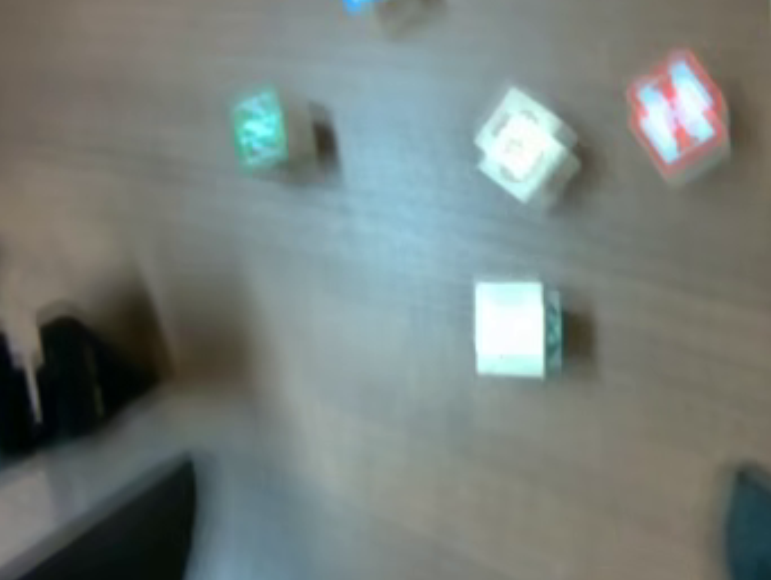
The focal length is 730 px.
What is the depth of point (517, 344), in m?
0.305
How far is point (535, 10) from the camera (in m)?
0.354
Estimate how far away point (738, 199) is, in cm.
30.7
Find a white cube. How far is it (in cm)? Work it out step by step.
Position in the image: (517, 305)
Edges: (519, 283), (519, 375)
Span in the image = 375 - 283 = 92 px
Actual span: about 3.8 cm
Distance from the camera = focal length * actual span / span in the image = 730 * 3.8 / 92 = 30.2 cm
